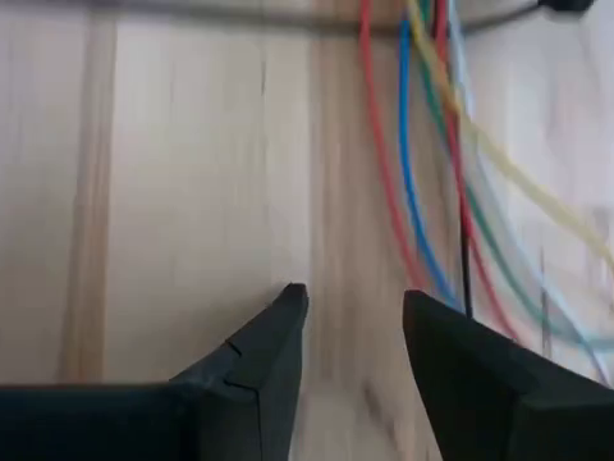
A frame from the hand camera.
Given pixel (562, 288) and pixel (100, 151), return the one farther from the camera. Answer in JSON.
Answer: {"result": "pixel (562, 288)"}
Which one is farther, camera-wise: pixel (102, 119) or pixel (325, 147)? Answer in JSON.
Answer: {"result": "pixel (325, 147)"}
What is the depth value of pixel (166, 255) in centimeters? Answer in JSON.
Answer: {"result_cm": 9.4}
